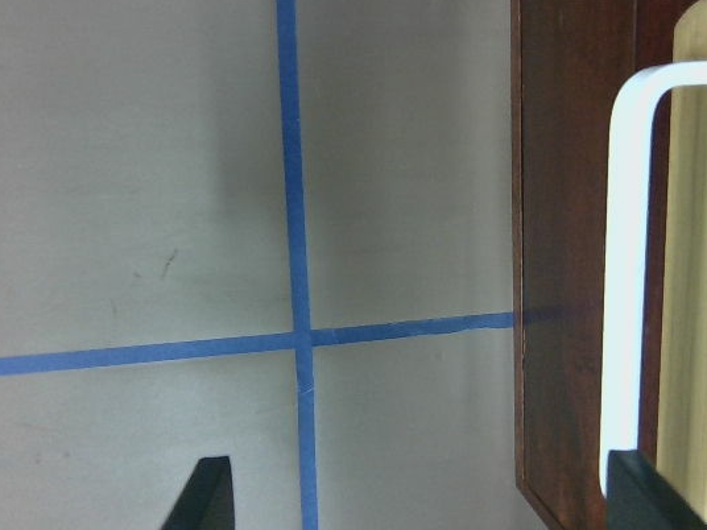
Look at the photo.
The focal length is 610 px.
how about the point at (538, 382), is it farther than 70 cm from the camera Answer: no
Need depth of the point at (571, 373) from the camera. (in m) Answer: 0.317 m
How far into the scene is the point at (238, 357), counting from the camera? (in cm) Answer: 35.4 cm
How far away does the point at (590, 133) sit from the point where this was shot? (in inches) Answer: 10.8 in
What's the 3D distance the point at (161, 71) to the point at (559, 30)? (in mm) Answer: 202 mm
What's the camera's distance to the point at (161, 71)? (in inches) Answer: 12.5 in
